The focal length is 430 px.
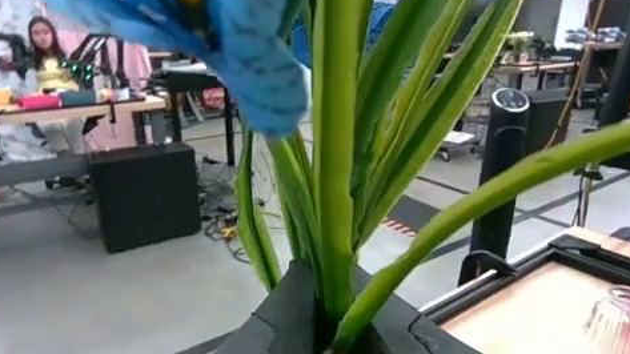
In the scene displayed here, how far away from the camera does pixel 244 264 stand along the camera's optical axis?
7.876 ft

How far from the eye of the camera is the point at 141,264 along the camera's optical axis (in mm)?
2374

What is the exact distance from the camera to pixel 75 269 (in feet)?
7.572

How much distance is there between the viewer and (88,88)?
2617 mm

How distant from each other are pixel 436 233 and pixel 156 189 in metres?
2.637

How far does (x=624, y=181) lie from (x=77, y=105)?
13.432 ft

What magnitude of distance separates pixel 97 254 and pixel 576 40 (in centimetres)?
508.0

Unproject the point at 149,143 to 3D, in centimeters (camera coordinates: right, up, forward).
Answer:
(-117.9, 24.1, 301.2)

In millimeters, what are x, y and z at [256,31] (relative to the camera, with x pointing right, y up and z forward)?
(-11, 27, 81)

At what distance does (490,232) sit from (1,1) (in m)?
4.526

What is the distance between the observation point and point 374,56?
0.087 metres

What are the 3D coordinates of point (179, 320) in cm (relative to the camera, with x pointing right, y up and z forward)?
(-62.8, -66.1, 191.4)

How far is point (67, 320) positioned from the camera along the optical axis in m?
1.887

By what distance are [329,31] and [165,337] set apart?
6.504 ft

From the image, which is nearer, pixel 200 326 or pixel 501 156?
pixel 501 156

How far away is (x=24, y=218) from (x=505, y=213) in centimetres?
304.7

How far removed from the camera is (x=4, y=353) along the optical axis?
5.468 ft

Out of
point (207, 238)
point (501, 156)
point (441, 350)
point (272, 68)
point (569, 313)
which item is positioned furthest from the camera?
point (207, 238)

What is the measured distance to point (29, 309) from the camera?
1955 mm

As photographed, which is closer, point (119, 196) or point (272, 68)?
point (272, 68)

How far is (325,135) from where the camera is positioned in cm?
7.9

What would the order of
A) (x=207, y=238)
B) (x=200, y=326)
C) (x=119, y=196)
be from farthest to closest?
(x=207, y=238), (x=119, y=196), (x=200, y=326)

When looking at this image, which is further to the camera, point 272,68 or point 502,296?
point 502,296
